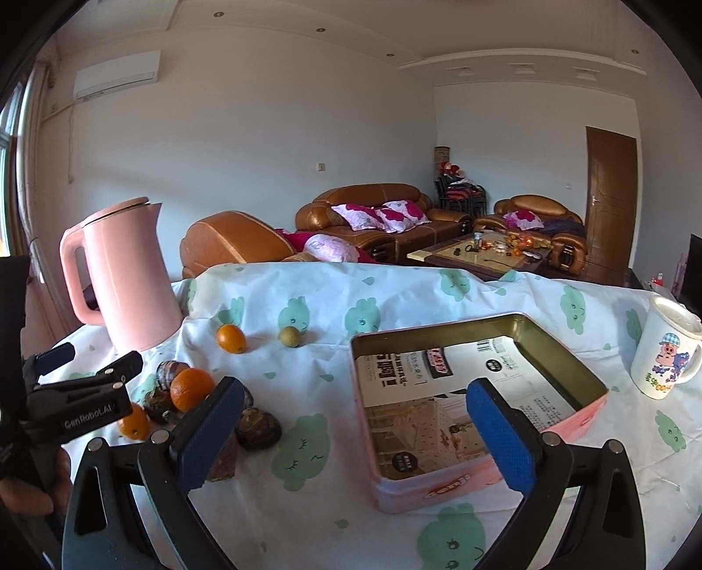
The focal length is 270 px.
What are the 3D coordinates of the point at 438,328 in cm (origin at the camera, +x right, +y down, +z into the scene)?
(8.4, 2.6, 25.6)

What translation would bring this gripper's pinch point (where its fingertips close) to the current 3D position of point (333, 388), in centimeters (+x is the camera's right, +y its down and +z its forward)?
(-2.1, 4.5, 11.6)

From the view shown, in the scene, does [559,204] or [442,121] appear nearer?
[559,204]

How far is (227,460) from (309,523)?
0.080 m

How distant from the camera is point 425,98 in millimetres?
3460

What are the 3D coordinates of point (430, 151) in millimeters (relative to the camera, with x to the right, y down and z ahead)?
(1282, -2539, 3908)

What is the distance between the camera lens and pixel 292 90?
2.118 meters

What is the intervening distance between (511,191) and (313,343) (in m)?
4.378

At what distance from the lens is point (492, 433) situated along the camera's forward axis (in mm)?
78

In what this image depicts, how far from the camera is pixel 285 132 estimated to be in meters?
2.266

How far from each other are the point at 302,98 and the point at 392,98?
1544 mm

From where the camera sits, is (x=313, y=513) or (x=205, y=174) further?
(x=205, y=174)

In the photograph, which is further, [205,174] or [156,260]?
[205,174]

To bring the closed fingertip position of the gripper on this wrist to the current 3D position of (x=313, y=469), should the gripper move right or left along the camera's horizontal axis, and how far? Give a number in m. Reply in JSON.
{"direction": "left", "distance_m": 0.030}

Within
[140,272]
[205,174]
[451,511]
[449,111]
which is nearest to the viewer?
[451,511]

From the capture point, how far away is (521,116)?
9.192ft

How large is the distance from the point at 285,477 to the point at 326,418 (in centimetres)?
6.3

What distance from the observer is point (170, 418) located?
193mm

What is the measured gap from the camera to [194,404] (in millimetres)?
195

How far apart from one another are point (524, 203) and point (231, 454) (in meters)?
4.153

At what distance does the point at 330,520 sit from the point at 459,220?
358.3 cm

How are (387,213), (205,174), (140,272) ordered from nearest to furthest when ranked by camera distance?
1. (140,272)
2. (205,174)
3. (387,213)

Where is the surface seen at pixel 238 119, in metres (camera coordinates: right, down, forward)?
(-1.066, -1.685, 1.898)

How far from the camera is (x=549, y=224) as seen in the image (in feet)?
8.772

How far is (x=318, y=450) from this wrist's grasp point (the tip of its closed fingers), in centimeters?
9.4

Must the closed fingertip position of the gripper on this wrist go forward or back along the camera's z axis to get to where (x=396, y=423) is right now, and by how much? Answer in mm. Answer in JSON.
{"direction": "forward", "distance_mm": 74}

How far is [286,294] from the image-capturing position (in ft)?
1.179
